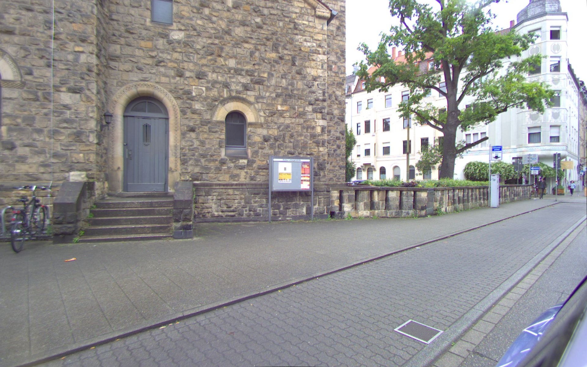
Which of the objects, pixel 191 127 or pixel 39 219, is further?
pixel 191 127

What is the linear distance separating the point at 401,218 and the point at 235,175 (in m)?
5.92

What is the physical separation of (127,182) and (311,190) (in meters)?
5.52

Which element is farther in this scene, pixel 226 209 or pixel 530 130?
pixel 530 130

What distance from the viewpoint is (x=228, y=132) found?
11003 millimetres

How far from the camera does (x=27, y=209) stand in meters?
5.72

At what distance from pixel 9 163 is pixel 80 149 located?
4.72 ft

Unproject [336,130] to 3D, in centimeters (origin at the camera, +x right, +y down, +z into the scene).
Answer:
(214, -219, 1387)

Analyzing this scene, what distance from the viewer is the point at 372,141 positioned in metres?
48.1

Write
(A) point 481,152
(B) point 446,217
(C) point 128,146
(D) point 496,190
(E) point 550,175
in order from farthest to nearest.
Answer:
(A) point 481,152 > (E) point 550,175 > (D) point 496,190 > (B) point 446,217 > (C) point 128,146

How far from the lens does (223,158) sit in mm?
9269

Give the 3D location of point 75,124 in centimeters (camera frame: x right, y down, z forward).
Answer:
(-511, -128, 723)

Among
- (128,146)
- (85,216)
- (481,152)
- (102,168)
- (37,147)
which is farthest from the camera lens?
(481,152)

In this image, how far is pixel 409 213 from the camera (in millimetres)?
11121

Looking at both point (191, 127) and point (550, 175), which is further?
point (550, 175)

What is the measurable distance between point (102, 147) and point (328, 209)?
684 centimetres

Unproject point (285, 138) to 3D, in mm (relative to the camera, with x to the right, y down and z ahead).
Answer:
(-141, -1288, 9847)

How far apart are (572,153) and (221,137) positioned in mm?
49244

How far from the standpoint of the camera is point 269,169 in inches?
368

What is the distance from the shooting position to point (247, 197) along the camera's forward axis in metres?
9.38

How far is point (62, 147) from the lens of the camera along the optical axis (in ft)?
23.5

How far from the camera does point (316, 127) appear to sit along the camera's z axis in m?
10.2

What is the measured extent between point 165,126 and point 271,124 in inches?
126
